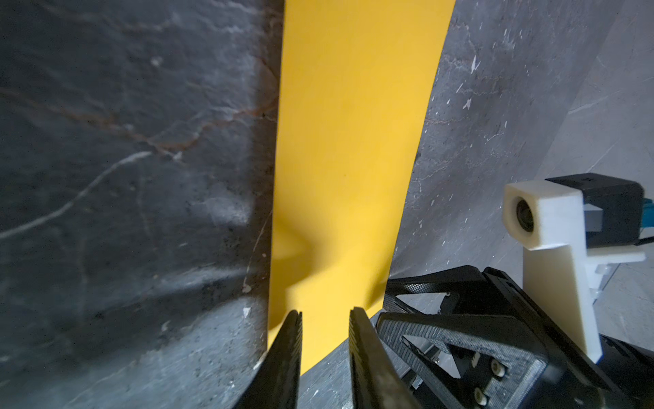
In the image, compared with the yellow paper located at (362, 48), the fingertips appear lower.
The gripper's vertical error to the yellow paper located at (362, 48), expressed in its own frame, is 3.7 inches up.
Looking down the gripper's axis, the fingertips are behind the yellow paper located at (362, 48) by 1.5 inches.
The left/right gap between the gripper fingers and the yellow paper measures 0.6 inches right.
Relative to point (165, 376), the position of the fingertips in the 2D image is higher.
